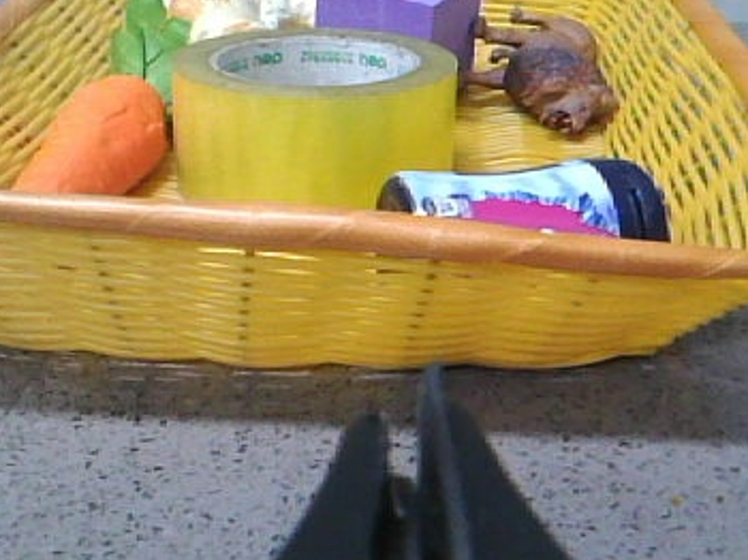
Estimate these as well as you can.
If a hook dragged the carrot horizontally until it lined up with the picture's centre, would it move left or right? -> right
Using screen coordinates where y increases downward, is the dy needed to move a cursor from the small bottle at (528,199) to the purple block at (398,1) positive or negative? -> negative
Sideways bump of the carrot with the gripper: trailing edge is right or left, camera view? -> right
To slide the purple block at (398,1) until it touches the small bottle at (528,199), which way, right or left, must the purple block at (398,1) be pushed as seen in the image? -> right
To have a horizontal scan of the image reach the small bottle at (528,199) before the purple block at (398,1), should it begin at the right or left edge? -> right
